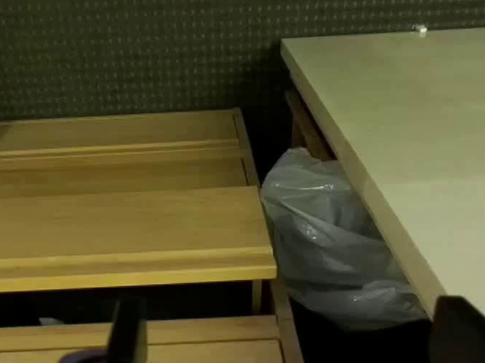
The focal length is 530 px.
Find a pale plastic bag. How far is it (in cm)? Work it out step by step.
Position in the image: (336, 265)
Endpoints: (276, 162), (372, 328)
Size in the image = sqrt((372 - 276)^2 + (328 - 162)^2) = 192 px
True size ≈ 29.0 cm
Depth = focal length * true size / size in the image = 530 * 29.0 / 192 = 80.1 cm
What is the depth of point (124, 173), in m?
0.979
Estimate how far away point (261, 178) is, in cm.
131.4
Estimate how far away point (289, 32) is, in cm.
113.2
